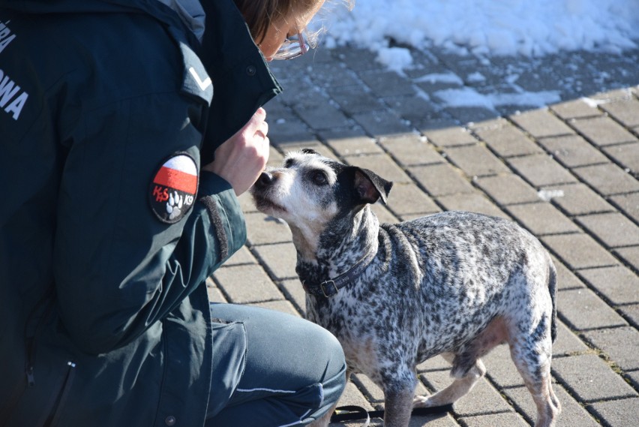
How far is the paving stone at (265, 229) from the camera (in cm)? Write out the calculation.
Edges: (247, 232), (291, 232)
True span ~ 27.0 cm
Span in the image = 291 - 247 = 44 px
Focal length ~ 810 px
Distance from the camera = focal length * true span / span in the image = 810 * 27.0 / 44 = 497.0 cm
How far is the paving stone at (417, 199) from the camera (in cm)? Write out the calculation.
Edges: (388, 206), (439, 207)
True span ~ 33.5 cm
Span in the image = sqrt((439 - 388)**2 + (207 - 206)**2) = 51 px
Distance from the camera = focal length * true span / span in the image = 810 * 33.5 / 51 = 532.1 cm
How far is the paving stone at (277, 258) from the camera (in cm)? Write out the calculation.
Edges: (255, 250), (295, 250)
True span ~ 23.7 cm
Span in the image = 295 - 255 = 40 px
Distance from the camera = focal length * true span / span in the image = 810 * 23.7 / 40 = 479.9 cm
